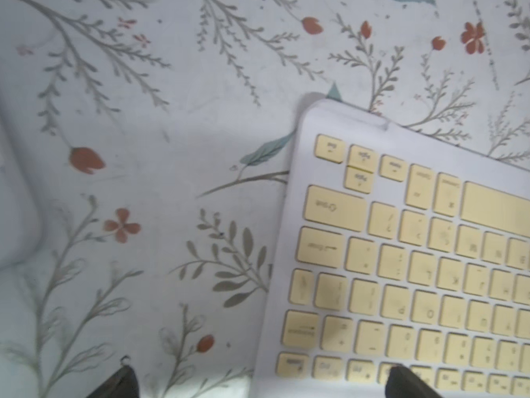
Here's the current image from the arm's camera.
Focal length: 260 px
### In the real world, how wide is the yellow keypad seen at (366, 290) in millimetres?
14

